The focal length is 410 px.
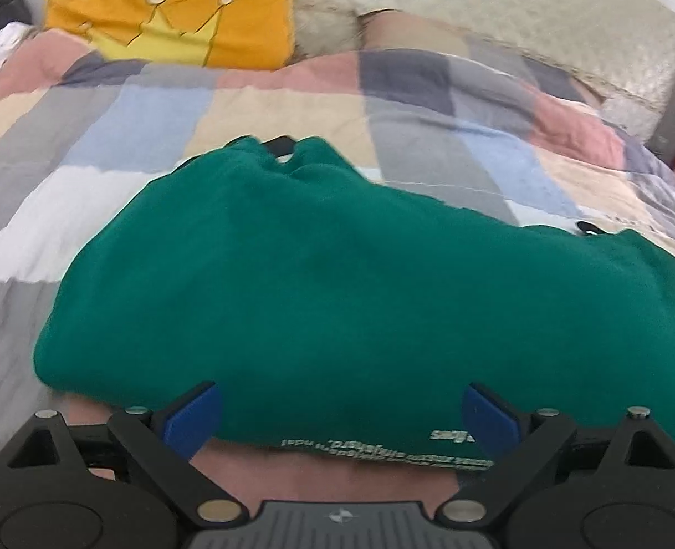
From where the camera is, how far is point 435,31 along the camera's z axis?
2.704 ft

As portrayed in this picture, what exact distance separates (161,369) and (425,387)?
12.5 cm

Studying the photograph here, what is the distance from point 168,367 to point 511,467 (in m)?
0.160

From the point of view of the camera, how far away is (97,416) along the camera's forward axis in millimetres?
198

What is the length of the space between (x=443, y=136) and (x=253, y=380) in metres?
0.541

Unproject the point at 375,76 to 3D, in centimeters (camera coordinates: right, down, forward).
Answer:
(6.5, -34.7, 67.3)

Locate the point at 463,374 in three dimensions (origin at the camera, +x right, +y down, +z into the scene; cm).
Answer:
(6.0, 4.7, 18.9)

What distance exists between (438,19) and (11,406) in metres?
1.080

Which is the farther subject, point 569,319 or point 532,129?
point 532,129

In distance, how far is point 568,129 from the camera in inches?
27.09

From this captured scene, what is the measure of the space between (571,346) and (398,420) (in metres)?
0.101

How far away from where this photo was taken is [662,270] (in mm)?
323

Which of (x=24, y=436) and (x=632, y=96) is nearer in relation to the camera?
(x=24, y=436)

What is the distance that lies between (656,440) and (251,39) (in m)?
0.878

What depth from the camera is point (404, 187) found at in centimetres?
47.2

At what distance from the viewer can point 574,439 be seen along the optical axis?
81 mm

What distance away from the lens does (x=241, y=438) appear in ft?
0.625

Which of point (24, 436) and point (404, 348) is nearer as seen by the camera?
point (24, 436)

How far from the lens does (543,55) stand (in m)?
0.910

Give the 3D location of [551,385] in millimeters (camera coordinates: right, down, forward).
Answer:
(108, 55, 185)

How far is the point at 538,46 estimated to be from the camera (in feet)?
2.947

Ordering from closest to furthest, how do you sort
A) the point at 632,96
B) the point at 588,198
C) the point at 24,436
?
the point at 24,436, the point at 588,198, the point at 632,96

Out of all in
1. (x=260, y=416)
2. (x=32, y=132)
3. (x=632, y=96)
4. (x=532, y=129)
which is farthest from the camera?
(x=632, y=96)
